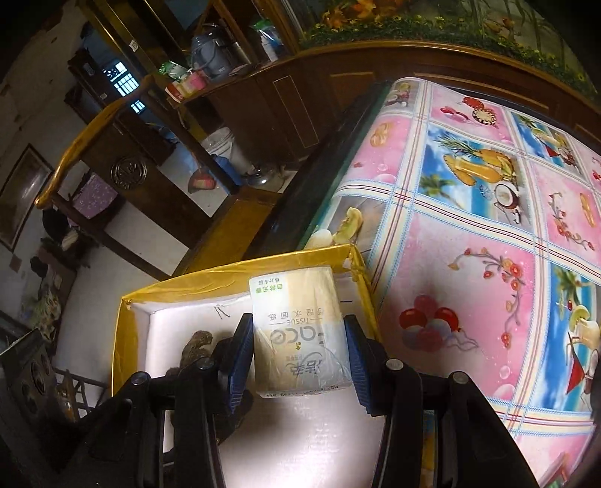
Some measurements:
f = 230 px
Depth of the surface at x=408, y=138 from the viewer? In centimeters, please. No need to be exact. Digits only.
22
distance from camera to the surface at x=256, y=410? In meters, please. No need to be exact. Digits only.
0.14
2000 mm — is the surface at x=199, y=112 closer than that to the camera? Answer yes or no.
Yes
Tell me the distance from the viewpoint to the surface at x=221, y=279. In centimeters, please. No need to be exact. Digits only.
17
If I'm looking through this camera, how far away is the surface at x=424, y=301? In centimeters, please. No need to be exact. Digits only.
15
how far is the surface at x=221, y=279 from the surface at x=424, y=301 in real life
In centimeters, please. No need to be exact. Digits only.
15
